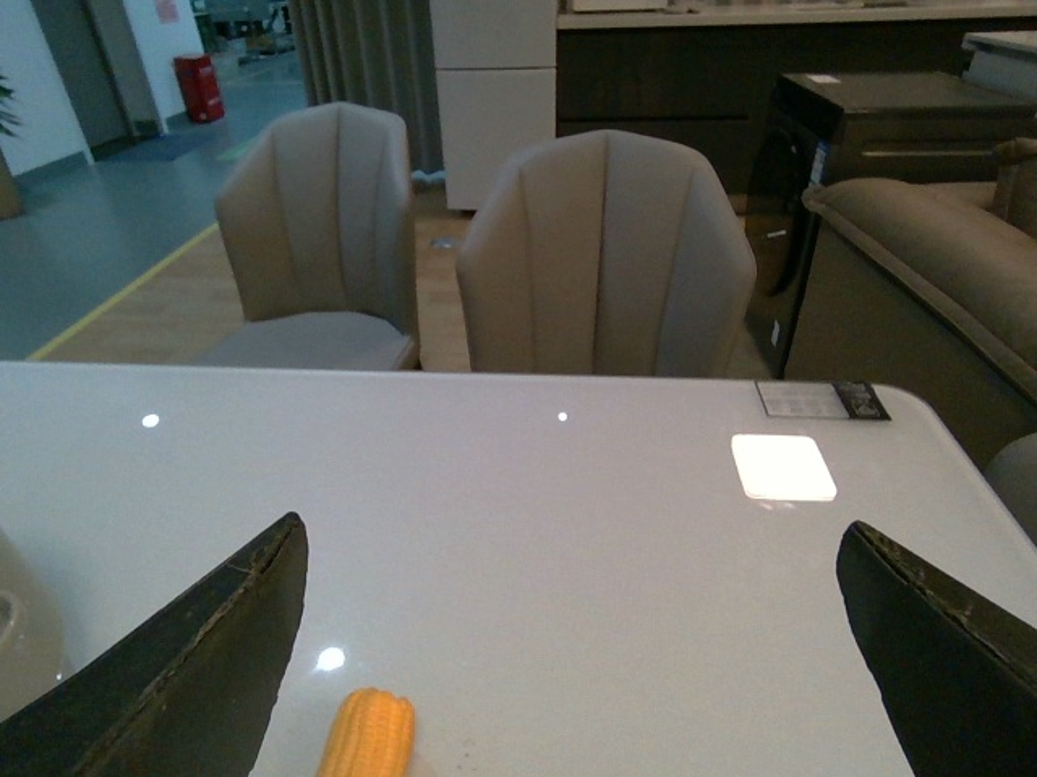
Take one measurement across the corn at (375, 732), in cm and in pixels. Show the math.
Actual size ≈ 5.0 cm
Endpoints: (329, 732), (413, 732)
Size in pixels = 413 − 329 = 84 px
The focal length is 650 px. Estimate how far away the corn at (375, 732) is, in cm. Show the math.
Depth = focal length × actual size ÷ size in pixels = 650 × 5.0 ÷ 84 = 38.7 cm
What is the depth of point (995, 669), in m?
0.07
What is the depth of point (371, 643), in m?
0.49
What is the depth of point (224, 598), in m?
0.08
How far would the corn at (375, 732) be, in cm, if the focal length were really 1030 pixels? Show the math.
Depth = focal length × actual size ÷ size in pixels = 1030 × 5.0 ÷ 84 = 61.3 cm
